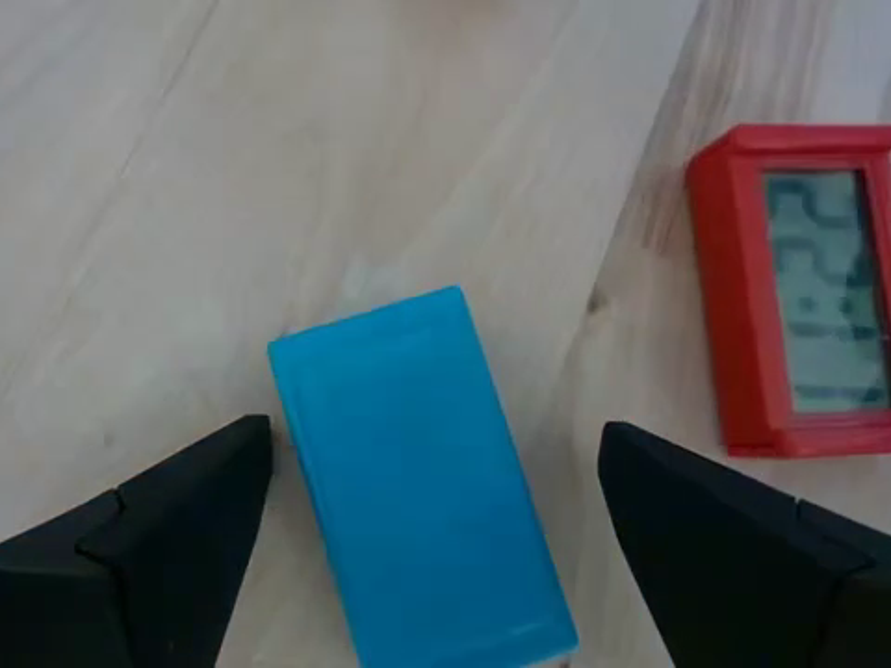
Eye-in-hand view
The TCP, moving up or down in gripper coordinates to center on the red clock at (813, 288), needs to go 2.7 cm up.
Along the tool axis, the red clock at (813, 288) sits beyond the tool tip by 1.1 cm.
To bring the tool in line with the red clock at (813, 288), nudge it right.
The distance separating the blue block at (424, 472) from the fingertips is 1.6 cm.
